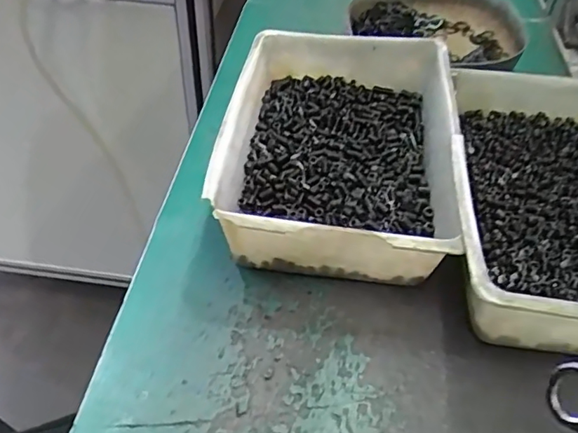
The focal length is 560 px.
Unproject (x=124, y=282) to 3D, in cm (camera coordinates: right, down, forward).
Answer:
(-31.2, 12.6, 105.2)

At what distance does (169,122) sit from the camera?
0.807m

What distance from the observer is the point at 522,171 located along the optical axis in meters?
0.341

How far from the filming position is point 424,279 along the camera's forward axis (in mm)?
307

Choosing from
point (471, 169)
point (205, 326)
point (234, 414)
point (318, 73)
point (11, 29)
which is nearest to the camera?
point (234, 414)

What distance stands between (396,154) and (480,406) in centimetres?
17.2

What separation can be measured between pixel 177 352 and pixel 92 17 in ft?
1.852

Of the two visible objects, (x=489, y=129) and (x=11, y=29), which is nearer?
(x=489, y=129)

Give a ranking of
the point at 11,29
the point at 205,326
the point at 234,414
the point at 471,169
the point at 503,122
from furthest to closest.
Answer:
the point at 11,29 > the point at 503,122 > the point at 471,169 > the point at 205,326 > the point at 234,414

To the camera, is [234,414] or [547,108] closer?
[234,414]

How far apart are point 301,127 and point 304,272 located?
0.108 metres

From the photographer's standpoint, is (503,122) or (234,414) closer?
(234,414)

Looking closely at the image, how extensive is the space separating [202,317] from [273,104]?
16.2cm

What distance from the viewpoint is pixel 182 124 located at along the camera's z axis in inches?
31.82

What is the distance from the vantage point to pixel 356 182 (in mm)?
343

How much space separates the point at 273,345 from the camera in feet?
0.937

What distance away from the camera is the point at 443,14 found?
1.639ft

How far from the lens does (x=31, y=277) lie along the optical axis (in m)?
1.120

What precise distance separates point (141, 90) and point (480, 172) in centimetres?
56.7

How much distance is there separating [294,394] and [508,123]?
22.9cm

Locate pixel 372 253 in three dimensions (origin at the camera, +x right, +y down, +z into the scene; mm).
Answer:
(43, 19, 287)

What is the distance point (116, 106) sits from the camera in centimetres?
79.5

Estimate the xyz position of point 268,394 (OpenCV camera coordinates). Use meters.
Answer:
(-0.010, 0.087, 0.270)
